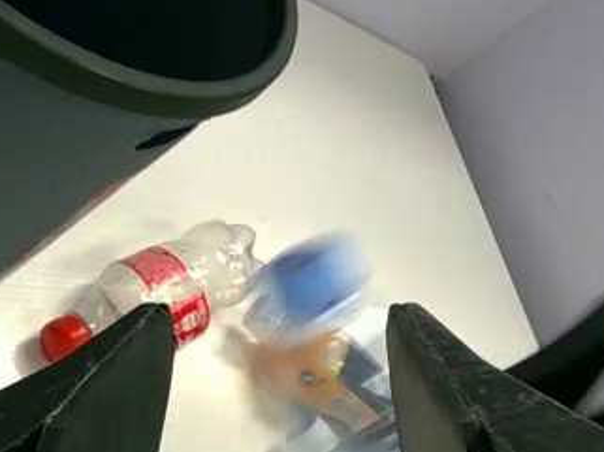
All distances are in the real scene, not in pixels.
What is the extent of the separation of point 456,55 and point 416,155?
250mm

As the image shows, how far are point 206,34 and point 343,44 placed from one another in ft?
2.002

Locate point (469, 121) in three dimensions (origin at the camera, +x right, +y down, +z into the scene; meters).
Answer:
(0.245, -0.152, 1.076)

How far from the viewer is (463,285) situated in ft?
2.717

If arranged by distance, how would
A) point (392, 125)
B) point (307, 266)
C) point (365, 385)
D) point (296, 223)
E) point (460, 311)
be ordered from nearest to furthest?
1. point (307, 266)
2. point (365, 385)
3. point (296, 223)
4. point (460, 311)
5. point (392, 125)

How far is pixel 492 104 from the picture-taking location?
105.4 centimetres

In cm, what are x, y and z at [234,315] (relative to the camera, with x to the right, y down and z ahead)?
(-5.0, 6.7, 55.1)

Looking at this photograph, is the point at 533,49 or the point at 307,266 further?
the point at 533,49

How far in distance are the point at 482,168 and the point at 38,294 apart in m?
0.743

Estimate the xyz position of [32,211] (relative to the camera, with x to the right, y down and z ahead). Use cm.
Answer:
(-9.7, -0.5, 26.5)

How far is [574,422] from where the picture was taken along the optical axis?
85mm

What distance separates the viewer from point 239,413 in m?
0.507

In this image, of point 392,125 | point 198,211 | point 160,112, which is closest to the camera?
point 160,112

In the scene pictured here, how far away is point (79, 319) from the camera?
0.420 m

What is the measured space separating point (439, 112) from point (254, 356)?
58.8 cm

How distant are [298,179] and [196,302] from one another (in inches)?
10.45

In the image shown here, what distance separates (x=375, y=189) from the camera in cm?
79.2

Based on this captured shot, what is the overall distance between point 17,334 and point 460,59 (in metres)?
0.833

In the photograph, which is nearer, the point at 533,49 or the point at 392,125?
the point at 392,125

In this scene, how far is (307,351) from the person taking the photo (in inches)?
20.16

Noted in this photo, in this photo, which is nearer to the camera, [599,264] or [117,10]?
[117,10]

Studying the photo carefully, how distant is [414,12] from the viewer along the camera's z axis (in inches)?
38.50

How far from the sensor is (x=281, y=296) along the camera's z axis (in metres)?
0.249
